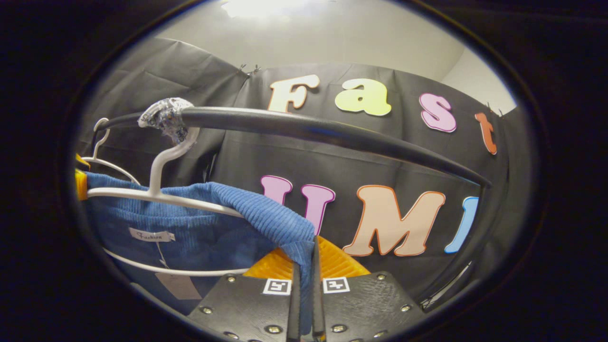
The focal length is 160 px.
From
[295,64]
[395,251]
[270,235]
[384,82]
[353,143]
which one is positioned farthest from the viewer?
[295,64]

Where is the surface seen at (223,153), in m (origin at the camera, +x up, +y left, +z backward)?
(0.124, 0.405, -0.664)

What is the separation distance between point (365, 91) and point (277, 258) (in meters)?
0.693

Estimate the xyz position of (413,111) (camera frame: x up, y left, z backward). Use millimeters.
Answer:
(290, -437, -439)

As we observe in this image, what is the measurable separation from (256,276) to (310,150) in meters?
0.494

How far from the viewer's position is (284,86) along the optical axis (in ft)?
2.078

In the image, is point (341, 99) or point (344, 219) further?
point (341, 99)

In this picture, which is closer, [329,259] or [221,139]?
[329,259]

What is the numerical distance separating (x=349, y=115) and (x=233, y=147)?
541 millimetres

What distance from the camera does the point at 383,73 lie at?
1.639 feet

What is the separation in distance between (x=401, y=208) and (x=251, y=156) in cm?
62.2

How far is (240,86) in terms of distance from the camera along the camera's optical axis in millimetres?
740

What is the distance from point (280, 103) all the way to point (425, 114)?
64.7 cm

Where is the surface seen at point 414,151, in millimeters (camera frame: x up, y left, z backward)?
(20, -82, -90)

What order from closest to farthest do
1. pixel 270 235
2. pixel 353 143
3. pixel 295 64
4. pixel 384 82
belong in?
pixel 353 143 → pixel 270 235 → pixel 384 82 → pixel 295 64

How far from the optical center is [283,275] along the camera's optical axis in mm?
76

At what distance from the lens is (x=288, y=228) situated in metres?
0.117

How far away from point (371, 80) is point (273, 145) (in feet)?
1.860

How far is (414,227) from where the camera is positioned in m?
0.391

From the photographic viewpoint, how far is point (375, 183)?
0.450 m

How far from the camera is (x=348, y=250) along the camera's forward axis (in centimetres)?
45.3

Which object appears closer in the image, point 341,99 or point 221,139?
point 341,99

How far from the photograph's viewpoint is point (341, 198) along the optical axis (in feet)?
1.560
